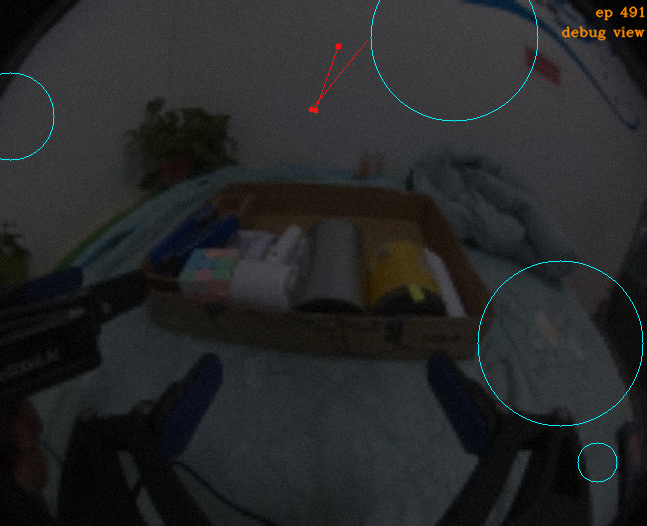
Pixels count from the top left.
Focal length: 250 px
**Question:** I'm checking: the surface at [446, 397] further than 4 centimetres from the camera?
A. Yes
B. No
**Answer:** A

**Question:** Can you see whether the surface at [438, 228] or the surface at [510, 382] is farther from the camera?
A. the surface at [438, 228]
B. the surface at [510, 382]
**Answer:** A

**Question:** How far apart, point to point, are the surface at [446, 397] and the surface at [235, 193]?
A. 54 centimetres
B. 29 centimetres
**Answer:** A

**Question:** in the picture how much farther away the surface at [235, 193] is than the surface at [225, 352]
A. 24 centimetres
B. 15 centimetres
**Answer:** A

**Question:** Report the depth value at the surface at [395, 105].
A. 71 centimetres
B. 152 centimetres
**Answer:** A

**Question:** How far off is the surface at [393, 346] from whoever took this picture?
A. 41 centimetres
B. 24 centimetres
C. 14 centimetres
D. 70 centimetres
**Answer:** B

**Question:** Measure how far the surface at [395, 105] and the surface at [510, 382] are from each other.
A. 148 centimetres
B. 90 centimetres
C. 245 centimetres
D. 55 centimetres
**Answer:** B

